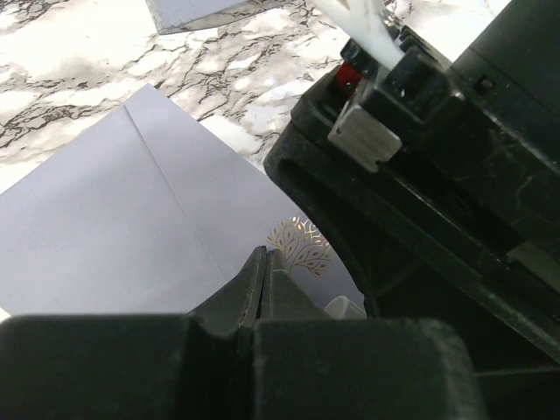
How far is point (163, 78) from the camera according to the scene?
17.5 centimetres

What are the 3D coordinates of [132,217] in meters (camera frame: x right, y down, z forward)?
(-0.064, 0.001, 0.147)

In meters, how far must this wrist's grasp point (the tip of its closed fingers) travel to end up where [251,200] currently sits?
0.030

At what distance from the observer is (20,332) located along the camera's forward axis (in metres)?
0.032

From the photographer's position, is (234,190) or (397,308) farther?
(234,190)

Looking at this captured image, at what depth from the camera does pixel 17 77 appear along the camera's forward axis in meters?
0.156

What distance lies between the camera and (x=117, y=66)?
171mm

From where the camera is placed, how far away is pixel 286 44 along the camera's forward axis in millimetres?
205

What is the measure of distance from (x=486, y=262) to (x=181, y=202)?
125mm

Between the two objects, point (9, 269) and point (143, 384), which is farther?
point (9, 269)

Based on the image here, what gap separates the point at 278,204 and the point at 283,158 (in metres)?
0.102

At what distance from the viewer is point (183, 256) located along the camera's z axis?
0.479 feet

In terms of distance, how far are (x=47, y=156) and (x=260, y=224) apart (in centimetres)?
9.7

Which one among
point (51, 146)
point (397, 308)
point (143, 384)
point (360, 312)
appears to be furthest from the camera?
point (51, 146)

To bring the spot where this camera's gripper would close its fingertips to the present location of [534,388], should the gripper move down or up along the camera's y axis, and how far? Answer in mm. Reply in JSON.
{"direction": "down", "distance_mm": 26}

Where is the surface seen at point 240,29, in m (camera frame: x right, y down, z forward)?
(-0.025, -0.109, 0.200)

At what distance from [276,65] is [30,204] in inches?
5.58

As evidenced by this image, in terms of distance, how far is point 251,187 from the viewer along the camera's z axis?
16.5cm

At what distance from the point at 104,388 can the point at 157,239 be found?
0.123 metres

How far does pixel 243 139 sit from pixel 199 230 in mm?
53

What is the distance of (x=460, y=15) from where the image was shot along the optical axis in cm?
26.1

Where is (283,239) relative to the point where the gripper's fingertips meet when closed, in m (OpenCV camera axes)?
(0.007, -0.007, 0.010)

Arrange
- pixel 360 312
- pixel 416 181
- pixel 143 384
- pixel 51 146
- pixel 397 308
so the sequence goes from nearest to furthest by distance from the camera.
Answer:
pixel 143 384, pixel 416 181, pixel 397 308, pixel 360 312, pixel 51 146

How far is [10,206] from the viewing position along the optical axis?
0.449 ft

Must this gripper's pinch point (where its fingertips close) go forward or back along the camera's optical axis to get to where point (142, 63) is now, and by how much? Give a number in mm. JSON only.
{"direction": "forward", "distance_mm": 27}

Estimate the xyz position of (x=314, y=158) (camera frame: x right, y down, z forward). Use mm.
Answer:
(6, -10, 60)

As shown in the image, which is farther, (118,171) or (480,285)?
(118,171)
